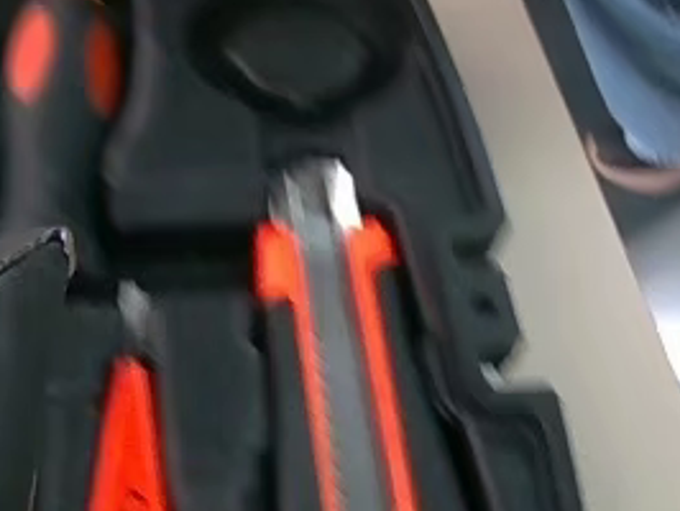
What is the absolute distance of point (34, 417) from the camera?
0.092 metres

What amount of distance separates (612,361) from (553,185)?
0.167 feet

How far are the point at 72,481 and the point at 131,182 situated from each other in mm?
68

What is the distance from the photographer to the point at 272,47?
10.09 inches

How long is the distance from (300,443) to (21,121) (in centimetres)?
9.8

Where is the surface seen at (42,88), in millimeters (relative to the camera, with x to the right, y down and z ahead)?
(-68, -39, 229)

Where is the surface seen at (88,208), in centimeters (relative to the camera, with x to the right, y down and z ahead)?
(-5.5, -1.0, 21.8)

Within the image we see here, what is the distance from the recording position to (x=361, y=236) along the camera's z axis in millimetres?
218

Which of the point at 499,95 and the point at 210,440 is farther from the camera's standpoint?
the point at 499,95

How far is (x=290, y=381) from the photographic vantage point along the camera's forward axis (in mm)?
196

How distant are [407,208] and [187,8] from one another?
0.083 metres

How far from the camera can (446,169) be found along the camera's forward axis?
0.227 metres

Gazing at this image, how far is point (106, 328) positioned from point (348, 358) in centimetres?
4.8

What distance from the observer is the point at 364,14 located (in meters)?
0.263

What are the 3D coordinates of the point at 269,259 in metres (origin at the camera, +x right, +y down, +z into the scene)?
(-0.015, 0.001, 0.214)

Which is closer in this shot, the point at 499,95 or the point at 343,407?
the point at 343,407

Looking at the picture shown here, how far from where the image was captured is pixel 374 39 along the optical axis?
0.848 feet

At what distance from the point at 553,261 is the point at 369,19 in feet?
0.259

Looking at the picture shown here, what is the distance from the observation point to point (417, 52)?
249mm

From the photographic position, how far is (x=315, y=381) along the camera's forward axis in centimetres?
19.6
